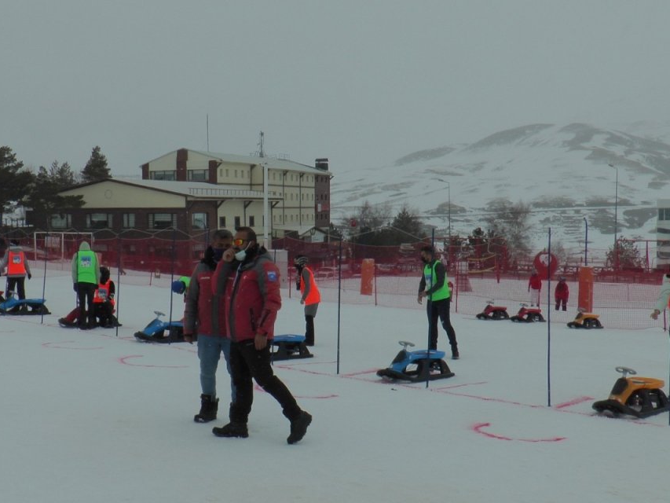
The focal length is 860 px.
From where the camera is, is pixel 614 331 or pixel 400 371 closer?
pixel 400 371

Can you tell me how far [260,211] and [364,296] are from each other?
45673mm

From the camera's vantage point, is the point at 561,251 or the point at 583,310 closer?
the point at 583,310

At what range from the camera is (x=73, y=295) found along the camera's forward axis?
72.5 ft

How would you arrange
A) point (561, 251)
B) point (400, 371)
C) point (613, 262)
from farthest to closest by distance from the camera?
point (561, 251)
point (613, 262)
point (400, 371)

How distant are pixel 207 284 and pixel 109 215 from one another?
5795 cm

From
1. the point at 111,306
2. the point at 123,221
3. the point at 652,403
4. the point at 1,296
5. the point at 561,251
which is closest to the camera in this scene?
the point at 652,403

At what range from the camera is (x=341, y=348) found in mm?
13230

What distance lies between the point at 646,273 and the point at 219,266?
82.5 ft

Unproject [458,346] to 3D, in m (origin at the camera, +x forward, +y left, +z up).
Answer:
(13.71, -1.96, -1.51)

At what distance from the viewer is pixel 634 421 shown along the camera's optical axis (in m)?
8.10

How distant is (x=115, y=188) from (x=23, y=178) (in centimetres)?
758

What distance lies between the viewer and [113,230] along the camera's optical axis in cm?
6086

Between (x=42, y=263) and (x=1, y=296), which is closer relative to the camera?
(x=1, y=296)

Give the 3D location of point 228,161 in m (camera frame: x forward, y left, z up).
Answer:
(76.90, 9.64, 8.11)

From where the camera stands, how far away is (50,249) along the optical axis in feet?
126

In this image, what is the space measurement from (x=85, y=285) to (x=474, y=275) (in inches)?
818

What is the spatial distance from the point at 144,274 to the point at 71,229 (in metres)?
31.6

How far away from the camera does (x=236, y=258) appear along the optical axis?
663 centimetres

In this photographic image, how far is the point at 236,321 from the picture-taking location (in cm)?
649

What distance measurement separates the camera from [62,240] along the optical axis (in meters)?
35.7

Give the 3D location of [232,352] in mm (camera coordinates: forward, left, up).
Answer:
(6609, 792, -782)

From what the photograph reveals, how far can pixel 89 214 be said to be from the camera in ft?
208
